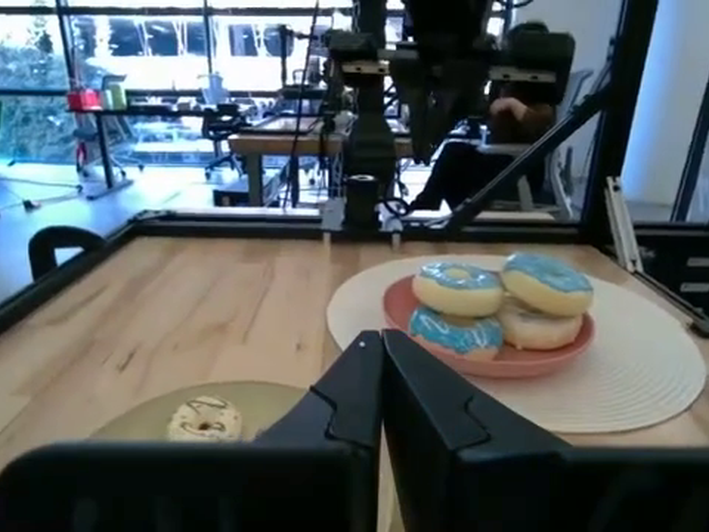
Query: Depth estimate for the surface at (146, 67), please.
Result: 392.9 centimeters
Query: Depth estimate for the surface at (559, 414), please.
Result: 36.7 centimeters
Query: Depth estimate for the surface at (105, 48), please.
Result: 388.8 centimeters
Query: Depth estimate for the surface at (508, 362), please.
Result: 38.8 centimeters
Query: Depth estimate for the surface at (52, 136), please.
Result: 426.8 centimeters
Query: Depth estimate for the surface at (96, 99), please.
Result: 391.0 centimeters
